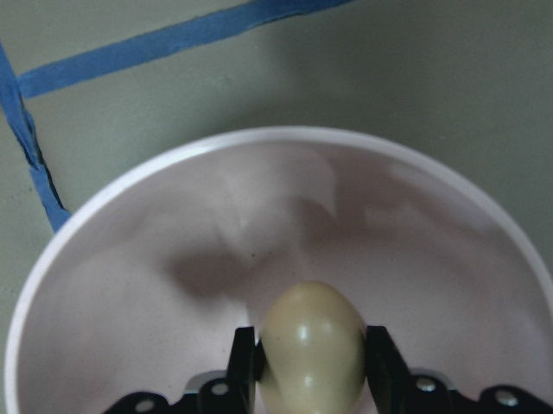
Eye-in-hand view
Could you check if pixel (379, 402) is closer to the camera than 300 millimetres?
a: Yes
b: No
a: Yes
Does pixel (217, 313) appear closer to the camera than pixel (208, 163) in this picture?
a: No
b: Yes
a: No
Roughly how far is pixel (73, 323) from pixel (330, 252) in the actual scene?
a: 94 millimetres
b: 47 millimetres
a: 94 millimetres
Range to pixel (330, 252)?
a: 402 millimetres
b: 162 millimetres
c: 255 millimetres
b: 162 millimetres
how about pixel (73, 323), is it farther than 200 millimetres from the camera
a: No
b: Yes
a: No
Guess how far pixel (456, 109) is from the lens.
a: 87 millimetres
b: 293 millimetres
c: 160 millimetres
c: 160 millimetres
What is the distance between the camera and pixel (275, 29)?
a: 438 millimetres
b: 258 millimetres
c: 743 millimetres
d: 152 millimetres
d: 152 millimetres
